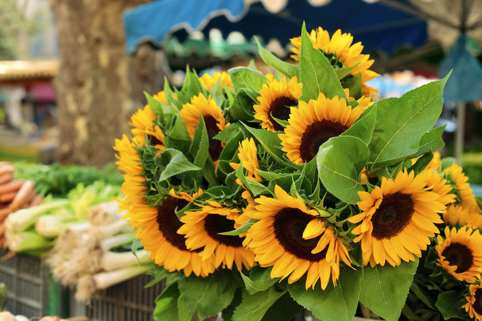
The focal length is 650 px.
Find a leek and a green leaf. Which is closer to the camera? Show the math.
Leek: at (31, 215), depth ~ 158.6 cm
Green leaf: at (404, 122), depth ~ 90.9 cm
Comparison: 90.9 < 158.6
Closer to the camera: green leaf
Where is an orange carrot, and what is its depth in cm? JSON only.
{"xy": [22, 195], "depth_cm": 169.1}
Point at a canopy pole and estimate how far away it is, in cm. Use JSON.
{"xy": [460, 132], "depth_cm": 287.6}
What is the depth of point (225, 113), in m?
1.02
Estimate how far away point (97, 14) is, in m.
3.15
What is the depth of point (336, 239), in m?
0.89
